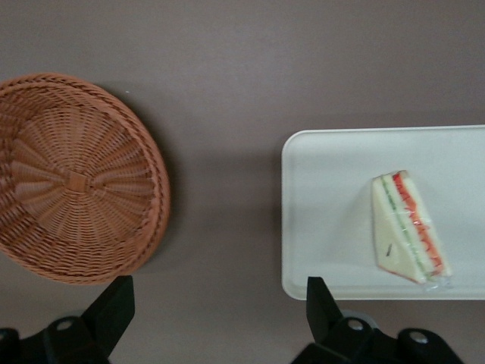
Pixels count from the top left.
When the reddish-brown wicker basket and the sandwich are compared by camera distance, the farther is the reddish-brown wicker basket.
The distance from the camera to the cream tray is seventeen inches.
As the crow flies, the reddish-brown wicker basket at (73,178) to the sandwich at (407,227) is nineteen inches.
